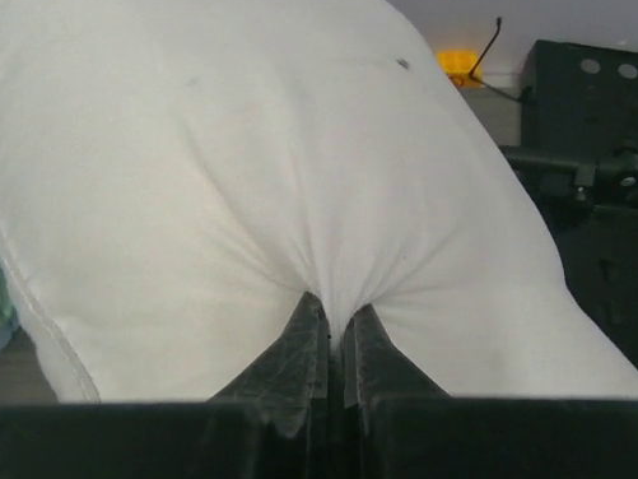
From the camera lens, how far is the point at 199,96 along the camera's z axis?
0.184 metres

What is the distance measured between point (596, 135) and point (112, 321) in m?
0.545

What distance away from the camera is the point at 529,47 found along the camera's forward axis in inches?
25.22

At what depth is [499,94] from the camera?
64.7 centimetres

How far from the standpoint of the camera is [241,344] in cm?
15.2

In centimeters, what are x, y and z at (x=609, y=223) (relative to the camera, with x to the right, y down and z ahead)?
(27.9, -1.5, 51.2)

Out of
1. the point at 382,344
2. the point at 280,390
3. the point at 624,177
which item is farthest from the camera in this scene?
the point at 624,177

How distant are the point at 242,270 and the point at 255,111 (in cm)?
5.4

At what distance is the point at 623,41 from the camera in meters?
0.625

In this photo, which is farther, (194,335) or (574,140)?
(574,140)

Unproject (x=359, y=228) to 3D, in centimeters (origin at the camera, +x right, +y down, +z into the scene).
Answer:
(1.2, -0.3, 15.7)

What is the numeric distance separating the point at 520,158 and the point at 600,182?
77 millimetres

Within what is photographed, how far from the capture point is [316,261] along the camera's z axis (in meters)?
0.152

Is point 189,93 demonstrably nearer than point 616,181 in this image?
Yes

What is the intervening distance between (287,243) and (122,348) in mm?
57

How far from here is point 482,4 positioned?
1.926 ft

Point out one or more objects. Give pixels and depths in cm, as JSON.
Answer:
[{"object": "pillow", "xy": [198, 149], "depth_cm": 17.5}]

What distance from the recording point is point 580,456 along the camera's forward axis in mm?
32
